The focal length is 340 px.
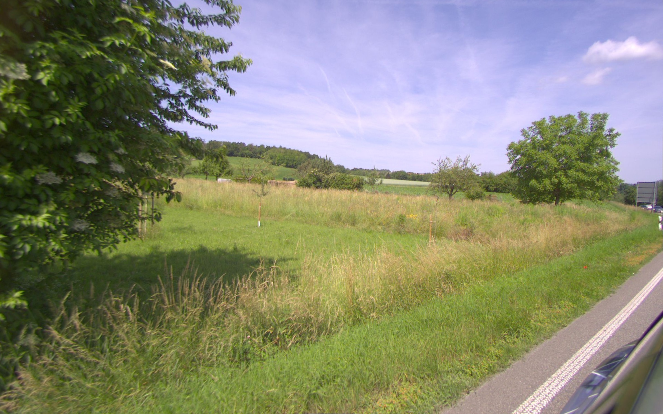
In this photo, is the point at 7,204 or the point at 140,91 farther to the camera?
the point at 140,91

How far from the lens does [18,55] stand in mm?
2469

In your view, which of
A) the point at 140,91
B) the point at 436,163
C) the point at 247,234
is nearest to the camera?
the point at 140,91

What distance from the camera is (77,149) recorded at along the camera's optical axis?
3.04m

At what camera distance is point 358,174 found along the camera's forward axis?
2055 inches

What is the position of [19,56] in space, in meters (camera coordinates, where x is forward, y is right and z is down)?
(2.47, -2.22, -1.01)

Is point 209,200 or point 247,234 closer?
point 247,234

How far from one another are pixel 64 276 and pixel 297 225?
409 inches

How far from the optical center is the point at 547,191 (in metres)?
32.5

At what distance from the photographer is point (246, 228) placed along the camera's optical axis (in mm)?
16147

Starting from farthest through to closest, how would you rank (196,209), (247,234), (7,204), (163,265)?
(196,209)
(247,234)
(163,265)
(7,204)

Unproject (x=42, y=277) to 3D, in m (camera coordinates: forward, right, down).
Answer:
(8.08, -6.71, 1.70)

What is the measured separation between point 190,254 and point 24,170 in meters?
8.57

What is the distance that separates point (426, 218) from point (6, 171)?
15.7 m

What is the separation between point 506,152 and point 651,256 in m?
28.5

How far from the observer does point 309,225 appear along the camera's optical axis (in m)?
17.7

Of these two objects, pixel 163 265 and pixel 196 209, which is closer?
pixel 163 265

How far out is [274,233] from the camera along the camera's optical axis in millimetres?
14941

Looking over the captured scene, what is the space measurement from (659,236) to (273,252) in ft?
57.1

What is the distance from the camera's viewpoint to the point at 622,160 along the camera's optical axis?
31970 mm

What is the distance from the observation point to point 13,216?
269 cm

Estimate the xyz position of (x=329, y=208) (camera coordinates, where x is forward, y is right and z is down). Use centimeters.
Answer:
(1960, 16, 30)

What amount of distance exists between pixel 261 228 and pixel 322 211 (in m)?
4.40
